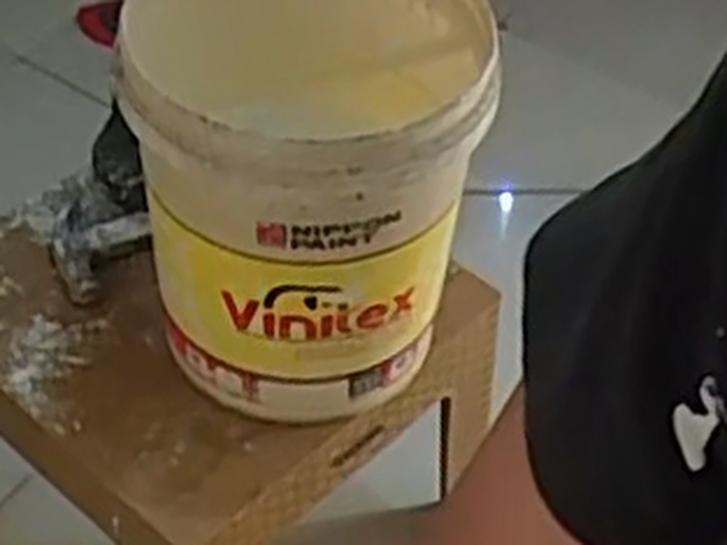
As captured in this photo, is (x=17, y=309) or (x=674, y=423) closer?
(x=674, y=423)

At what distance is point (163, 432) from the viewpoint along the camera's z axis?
1.229 meters

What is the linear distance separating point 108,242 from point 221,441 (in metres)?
0.264

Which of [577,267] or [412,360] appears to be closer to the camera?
[577,267]

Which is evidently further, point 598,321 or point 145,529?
point 145,529

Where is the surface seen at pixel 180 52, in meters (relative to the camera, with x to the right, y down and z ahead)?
(-0.156, -0.187, 1.147)

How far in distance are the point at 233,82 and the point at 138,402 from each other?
12.32 inches

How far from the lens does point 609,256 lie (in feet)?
1.083

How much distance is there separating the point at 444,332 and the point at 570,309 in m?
1.059

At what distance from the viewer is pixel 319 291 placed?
113.1 centimetres

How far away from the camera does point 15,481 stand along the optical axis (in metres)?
1.613

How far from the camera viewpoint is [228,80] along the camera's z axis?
1.178m

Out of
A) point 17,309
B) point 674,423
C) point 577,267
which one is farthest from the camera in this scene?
point 17,309

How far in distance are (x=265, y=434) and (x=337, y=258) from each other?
231 millimetres

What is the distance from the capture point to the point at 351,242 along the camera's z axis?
1098 millimetres

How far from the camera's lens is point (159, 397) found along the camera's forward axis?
4.137ft

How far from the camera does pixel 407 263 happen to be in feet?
3.770

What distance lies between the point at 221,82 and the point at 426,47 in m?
0.198

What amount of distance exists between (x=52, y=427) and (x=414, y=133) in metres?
0.467

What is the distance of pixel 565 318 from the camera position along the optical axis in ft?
1.119

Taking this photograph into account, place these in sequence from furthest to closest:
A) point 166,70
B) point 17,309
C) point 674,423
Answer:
1. point 17,309
2. point 166,70
3. point 674,423

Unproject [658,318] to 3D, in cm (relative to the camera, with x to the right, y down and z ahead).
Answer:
(6.5, 1.0, 29.8)

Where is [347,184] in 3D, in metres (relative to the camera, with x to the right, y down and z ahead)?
(-0.013, -0.067, 1.025)
